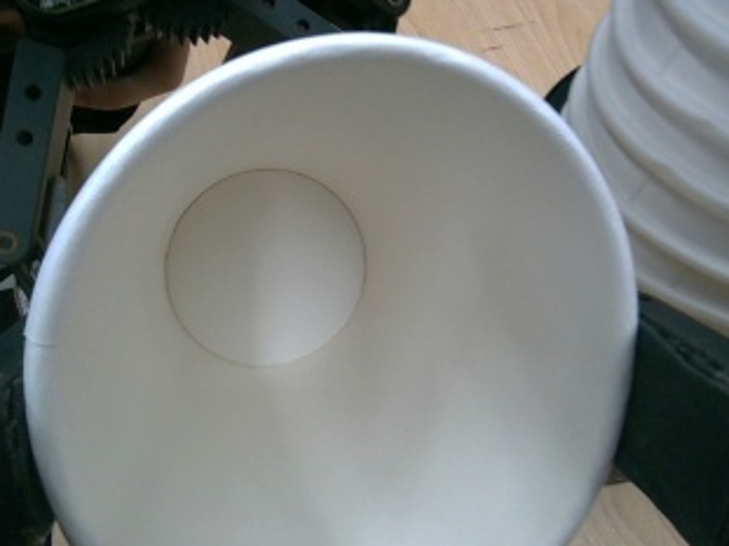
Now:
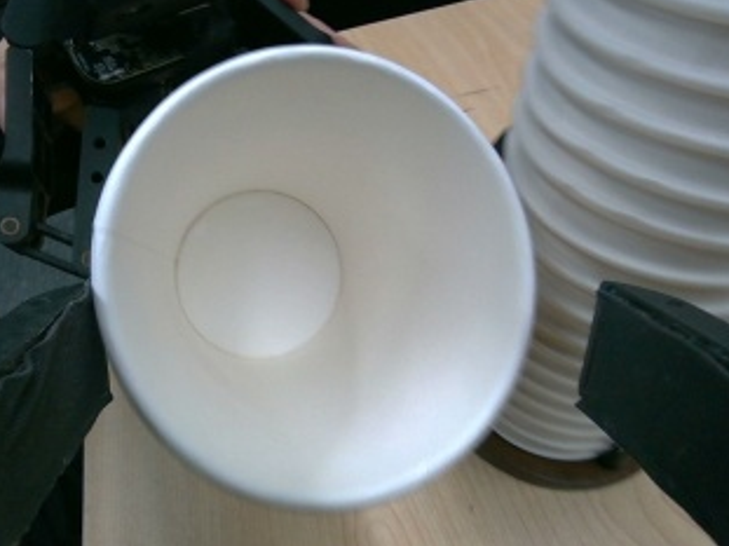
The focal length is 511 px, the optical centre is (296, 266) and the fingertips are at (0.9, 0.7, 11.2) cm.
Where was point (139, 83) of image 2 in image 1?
[95, 13]
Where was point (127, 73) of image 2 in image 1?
[78, 0]
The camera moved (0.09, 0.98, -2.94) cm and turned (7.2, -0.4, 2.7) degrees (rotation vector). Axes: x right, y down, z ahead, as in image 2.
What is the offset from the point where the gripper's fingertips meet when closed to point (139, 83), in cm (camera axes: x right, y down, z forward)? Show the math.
In image 1: (95, 13)
Lens distortion: small
Corrected for the turn = (95, 13) rotated by (-7.2, 0.4, -2.7) degrees = (99, 98)
Parallax in x = 99 − 139 = -40 px
Pixels from centre = 99 − 296 = -197 px
Depth = (focal length × move right − pixels from centre × move ahead) ÷ parallax = (511 × 0.09 − (-197) × (-2.94)) ÷ (-40) = (45.99 − 579.18) ÷ (-40) = -533.19 ÷ (-40) = 13.3 cm
Right of the camera = (x − centre x) × depth ÷ focal length = (139 − 296) × 13.3 ÷ 511 = -4.1 cm
Down from the camera = (y − centre y) × depth ÷ focal length = (83 − 266) × 13.3 ÷ 511 = -4.8 cm
From the fingertips = (right, down, depth) − fingertips = (-4.1, -4.8, 13.3) − (0.9, 0.7, 11.2) = (-5.0, -5.5, 2.1) cm
Is that point where the fingertips would close? no
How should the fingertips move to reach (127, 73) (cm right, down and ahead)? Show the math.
In image 1: (78, 0)
Lens distortion: small
Corrected for the turn = (78, 0) rotated by (-7.2, 0.4, -2.7) degrees = (83, 87)
Parallax in x = 83 − 127 = -44 px
Pixels from centre = 83 − 296 = -213 px
Depth = (focal length × move right − pixels from centre × move ahead) ÷ parallax = (511 × 0.09 − (-213) × (-2.94)) ÷ (-44) = (45.99 − 626.22) ÷ (-44) = -580.23 ÷ (-44) = 13.2 cm
Right of the camera = (x − centre x) × depth ÷ focal length = (127 − 296) × 13.2 ÷ 511 = -4.4 cm
Down from the camera = (y − centre y) × depth ÷ focal length = (73 − 266) × 13.2 ÷ 511 = -5.0 cm
From the fingertips = (right, down, depth) − fingertips = (-4.4, -5.0, 13.2) − (0.9, 0.7, 11.2) = (-5.3, -5.7, 2.0) cm
Is that point where the fingertips would close? no
